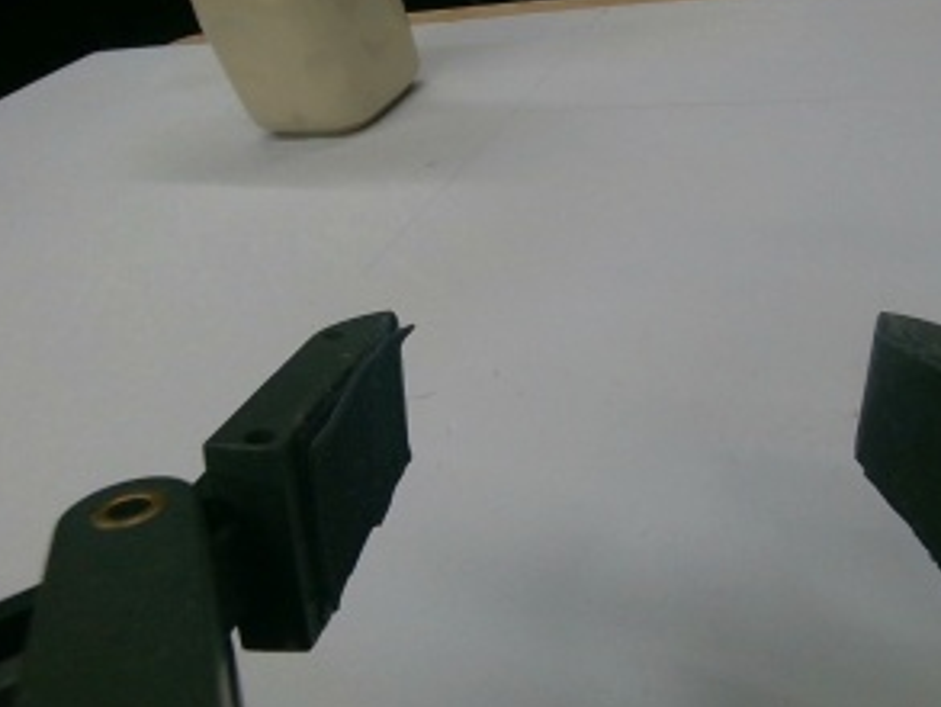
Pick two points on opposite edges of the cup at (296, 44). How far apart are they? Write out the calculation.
True span ≈ 10.0 cm
Edges: (213, 44), (415, 44)
Apparent span = 415 - 213 = 202 px
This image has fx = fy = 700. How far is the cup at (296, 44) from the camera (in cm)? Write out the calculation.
Distance = focal length · true span / apparent span = 700 · 10.0 / 202 = 34.7 cm
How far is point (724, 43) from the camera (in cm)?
35.8
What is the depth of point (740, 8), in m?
0.396
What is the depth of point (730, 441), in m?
0.169
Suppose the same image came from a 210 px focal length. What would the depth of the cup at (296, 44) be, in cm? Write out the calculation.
Distance = focal length · true span / apparent span = 210 · 10.0 / 202 = 10.4 cm
